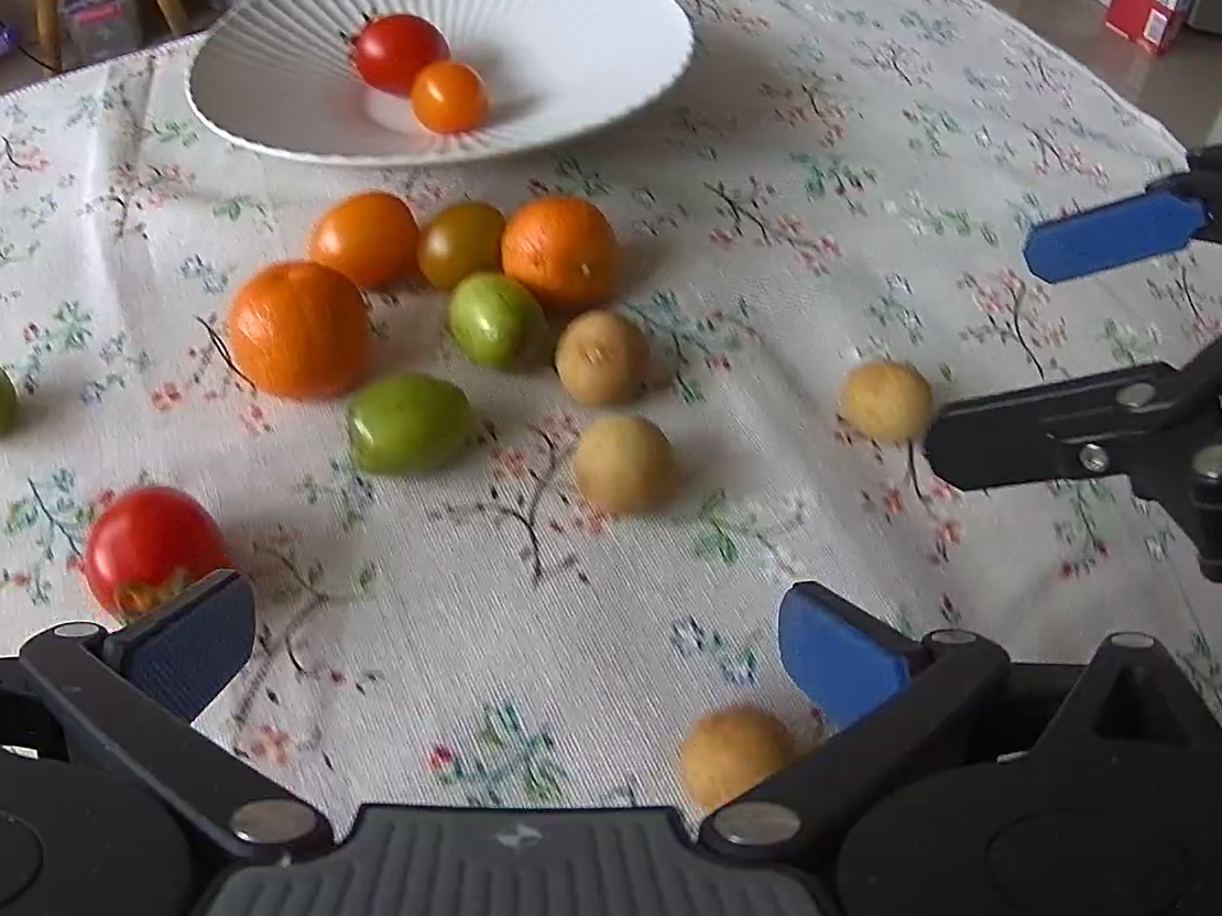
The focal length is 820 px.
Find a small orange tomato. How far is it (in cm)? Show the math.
Position in the image: (449, 96)
Edges: (408, 98), (489, 98)
Span in the image = 489 − 408 = 81 px
Physical span ≈ 3.2 cm
Depth = focal length × physical span / span in the image = 820 × 3.2 / 81 = 32.4 cm
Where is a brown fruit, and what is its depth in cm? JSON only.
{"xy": [735, 754], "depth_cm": 15.5}
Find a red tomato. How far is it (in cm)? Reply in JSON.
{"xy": [400, 52], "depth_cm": 32.7}
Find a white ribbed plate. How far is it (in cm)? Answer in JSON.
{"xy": [598, 17], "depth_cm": 35.2}
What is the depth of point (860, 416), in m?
0.231
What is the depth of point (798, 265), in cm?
28.5
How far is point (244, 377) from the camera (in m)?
0.233
